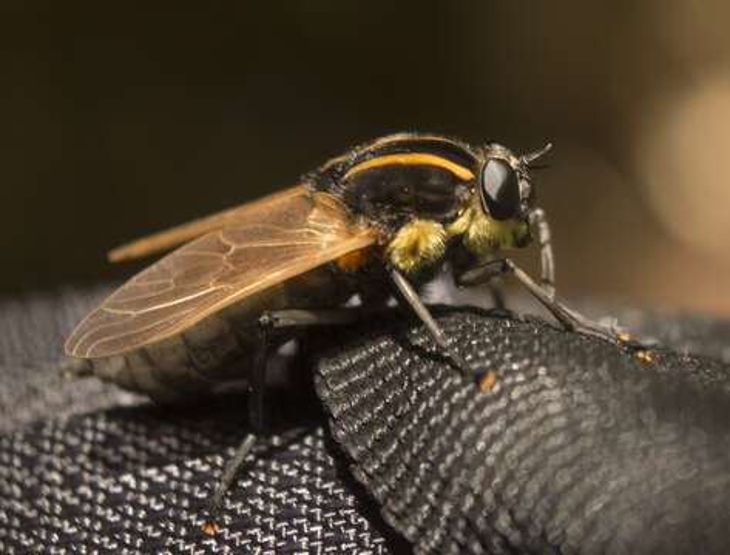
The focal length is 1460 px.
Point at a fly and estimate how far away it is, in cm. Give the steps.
Location: (320, 267)
Endpoints: (70, 355), (533, 188)
Apparent size = √((533 - 70)² + (355 - 188)²) = 492 px
Real size ≈ 1.9 cm
Distance = focal length · real size / apparent size = 1460 · 1.9 / 492 = 5.6 cm
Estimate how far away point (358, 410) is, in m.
0.049
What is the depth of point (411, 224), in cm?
5.6
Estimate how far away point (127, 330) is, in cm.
5.5
